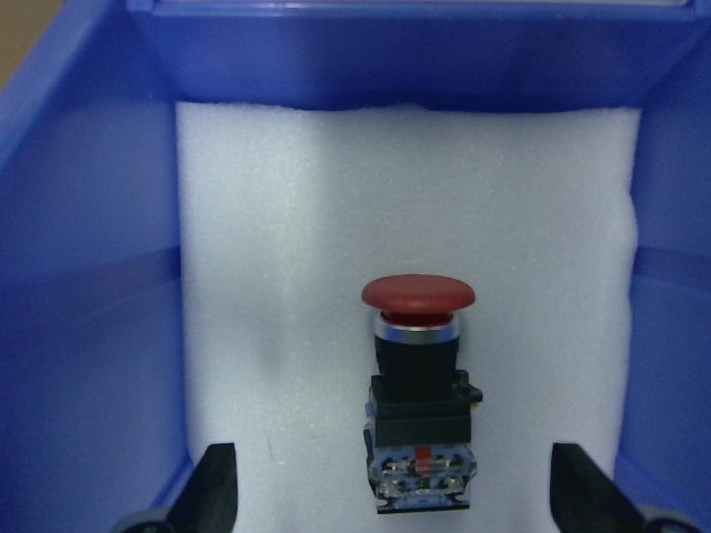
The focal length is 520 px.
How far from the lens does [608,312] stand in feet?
0.655

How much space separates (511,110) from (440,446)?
0.407ft

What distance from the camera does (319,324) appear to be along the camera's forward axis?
0.199 metres

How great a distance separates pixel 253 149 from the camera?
0.189m

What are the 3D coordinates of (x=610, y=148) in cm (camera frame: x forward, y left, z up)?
(19.2, -9.4, 4.5)

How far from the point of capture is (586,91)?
18.3cm

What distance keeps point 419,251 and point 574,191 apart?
6.3 cm

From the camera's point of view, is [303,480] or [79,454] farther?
[303,480]

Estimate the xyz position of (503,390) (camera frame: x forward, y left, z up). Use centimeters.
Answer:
(20.4, -5.7, -4.8)

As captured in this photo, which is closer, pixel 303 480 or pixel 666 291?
pixel 666 291

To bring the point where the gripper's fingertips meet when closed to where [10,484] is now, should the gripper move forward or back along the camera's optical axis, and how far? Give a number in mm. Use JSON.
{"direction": "back", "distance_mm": 58}

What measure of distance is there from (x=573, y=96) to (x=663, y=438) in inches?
4.94

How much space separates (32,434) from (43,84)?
0.078 meters

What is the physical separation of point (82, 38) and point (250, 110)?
65 mm

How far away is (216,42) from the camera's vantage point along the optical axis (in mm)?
161

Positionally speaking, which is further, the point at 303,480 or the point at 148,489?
the point at 303,480

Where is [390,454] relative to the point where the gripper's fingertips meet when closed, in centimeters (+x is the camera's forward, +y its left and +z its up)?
(1.3, 0.2, -0.5)

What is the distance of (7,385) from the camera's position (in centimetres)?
10.2

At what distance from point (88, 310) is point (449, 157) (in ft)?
0.428

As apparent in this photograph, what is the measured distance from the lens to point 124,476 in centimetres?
15.1

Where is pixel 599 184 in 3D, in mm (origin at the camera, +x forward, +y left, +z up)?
(194, -91, 32)

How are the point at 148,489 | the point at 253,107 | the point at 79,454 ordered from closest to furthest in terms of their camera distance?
the point at 79,454
the point at 148,489
the point at 253,107

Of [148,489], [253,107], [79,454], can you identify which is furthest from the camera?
[253,107]

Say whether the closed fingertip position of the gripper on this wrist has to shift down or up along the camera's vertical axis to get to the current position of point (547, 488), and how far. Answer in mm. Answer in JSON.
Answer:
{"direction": "down", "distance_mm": 32}

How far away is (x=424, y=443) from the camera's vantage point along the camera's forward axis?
172 mm

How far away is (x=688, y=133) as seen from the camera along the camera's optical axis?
0.166 m

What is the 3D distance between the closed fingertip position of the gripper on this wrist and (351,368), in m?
0.048
